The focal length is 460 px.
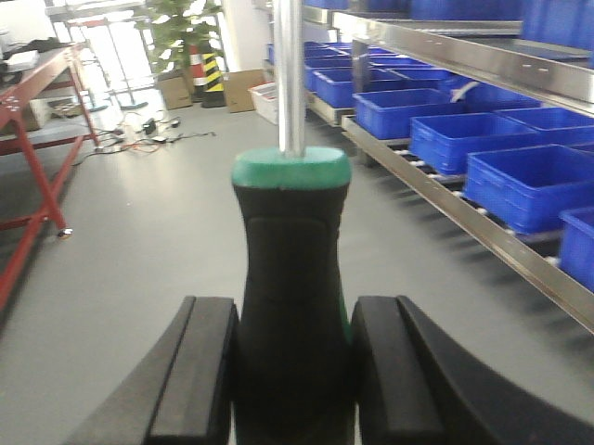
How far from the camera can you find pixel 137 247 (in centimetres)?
229.1

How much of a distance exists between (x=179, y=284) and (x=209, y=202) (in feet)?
2.363

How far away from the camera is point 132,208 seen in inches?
105.55

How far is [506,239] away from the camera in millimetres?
1420

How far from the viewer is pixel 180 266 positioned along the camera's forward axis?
6.931 feet

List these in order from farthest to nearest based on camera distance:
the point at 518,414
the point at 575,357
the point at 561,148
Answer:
the point at 561,148
the point at 575,357
the point at 518,414

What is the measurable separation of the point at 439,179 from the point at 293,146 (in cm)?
178.8

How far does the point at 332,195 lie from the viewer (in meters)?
0.097

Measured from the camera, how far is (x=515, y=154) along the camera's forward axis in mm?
1681

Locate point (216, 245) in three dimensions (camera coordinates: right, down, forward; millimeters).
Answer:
(-387, 182, 2228)

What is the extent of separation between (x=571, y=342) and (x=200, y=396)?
1683 mm

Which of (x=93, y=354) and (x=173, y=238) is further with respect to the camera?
(x=173, y=238)

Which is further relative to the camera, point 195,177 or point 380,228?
point 195,177

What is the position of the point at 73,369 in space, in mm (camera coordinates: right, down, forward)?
(-791, 576, 1644)

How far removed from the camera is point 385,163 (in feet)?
6.961

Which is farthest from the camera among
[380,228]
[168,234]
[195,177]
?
[195,177]

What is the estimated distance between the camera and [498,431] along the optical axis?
0.066m

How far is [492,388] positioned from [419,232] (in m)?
2.096

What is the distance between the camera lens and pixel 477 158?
5.375 feet

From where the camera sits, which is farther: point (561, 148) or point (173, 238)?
point (173, 238)

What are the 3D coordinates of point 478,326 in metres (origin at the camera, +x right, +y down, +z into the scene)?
(0.617, 0.405, 1.568)

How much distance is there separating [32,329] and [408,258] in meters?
1.559

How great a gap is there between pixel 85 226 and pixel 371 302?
272.0 cm
